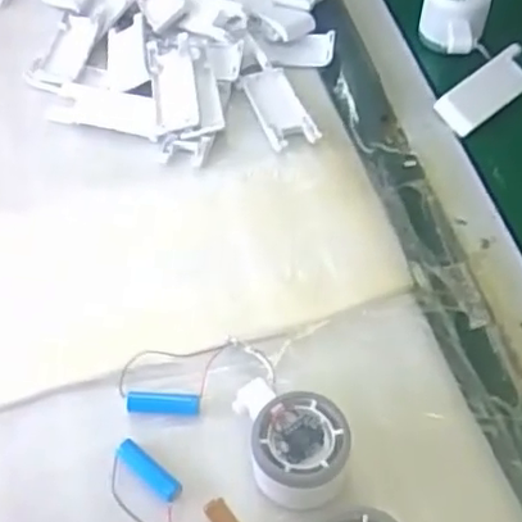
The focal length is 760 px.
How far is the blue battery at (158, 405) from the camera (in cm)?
51.9
